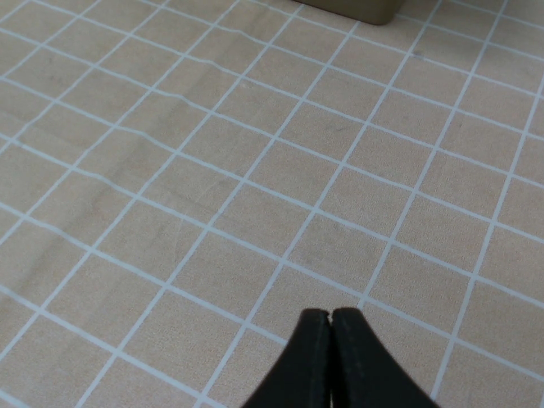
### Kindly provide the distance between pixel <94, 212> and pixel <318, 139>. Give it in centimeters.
Roughly 14.0 centimeters

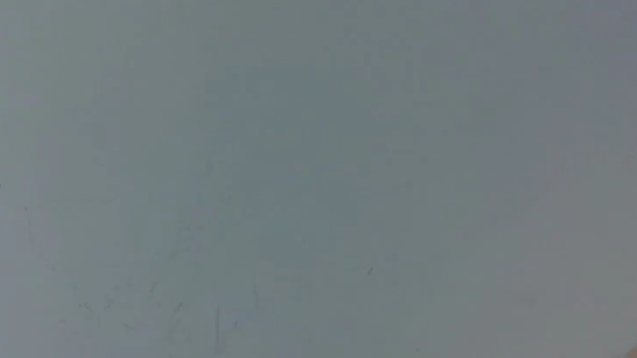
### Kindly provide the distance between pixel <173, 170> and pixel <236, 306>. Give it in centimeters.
Roughly 11.0 centimeters

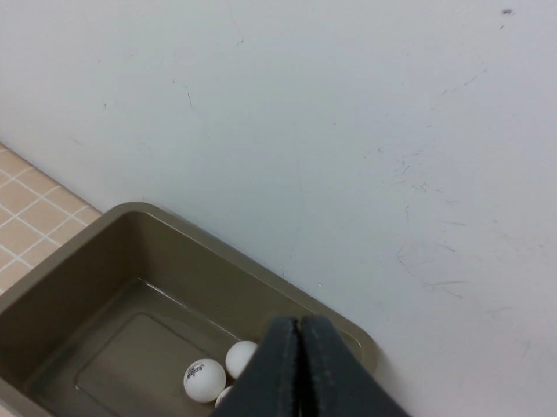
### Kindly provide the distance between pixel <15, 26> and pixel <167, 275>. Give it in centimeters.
Roughly 28.6 centimeters

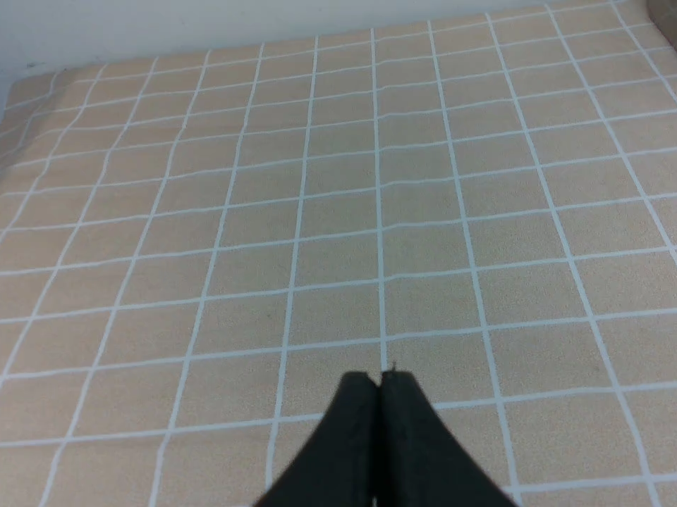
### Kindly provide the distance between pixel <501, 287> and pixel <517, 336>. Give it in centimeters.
Roughly 3.0 centimeters

